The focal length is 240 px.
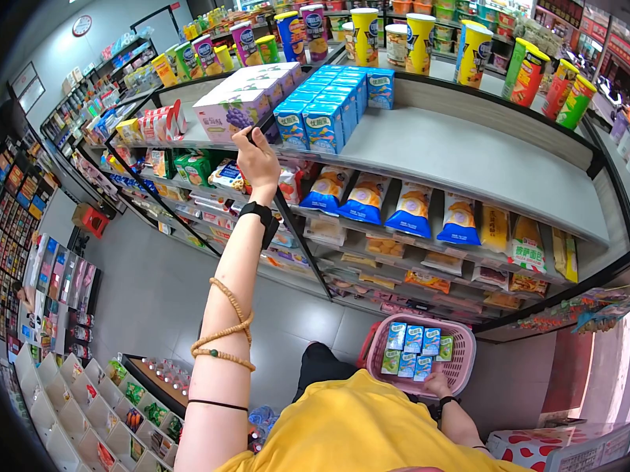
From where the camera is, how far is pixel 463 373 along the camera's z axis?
2.309 feet

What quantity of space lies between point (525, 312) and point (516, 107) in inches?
38.52

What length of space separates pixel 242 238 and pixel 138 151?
114.6 centimetres

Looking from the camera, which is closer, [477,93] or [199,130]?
[477,93]

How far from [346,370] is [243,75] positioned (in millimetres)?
982

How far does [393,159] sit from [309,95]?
22.8 centimetres

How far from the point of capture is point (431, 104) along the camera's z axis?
1.773 feet

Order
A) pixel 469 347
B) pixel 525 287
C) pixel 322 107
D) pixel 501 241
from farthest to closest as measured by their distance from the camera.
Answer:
pixel 469 347, pixel 525 287, pixel 501 241, pixel 322 107

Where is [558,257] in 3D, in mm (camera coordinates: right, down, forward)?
(692, 67, 425)

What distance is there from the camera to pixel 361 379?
21.09 inches

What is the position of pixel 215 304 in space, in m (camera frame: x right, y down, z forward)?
(-0.142, 0.095, 0.313)

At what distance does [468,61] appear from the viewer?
39.3 cm

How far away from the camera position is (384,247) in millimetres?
714

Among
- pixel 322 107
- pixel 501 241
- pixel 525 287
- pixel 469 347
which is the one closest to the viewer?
pixel 322 107

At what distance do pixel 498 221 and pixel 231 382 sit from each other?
0.666m

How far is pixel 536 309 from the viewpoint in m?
0.745

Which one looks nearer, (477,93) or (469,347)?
(477,93)

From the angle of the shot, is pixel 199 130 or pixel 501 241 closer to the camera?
pixel 501 241

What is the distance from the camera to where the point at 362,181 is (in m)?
0.608

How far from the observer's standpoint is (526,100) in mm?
371

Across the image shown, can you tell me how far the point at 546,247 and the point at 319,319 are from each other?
1524 millimetres

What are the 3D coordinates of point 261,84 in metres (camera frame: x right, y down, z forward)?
(-0.131, -0.348, 0.472)

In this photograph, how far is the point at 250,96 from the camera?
1.471 feet
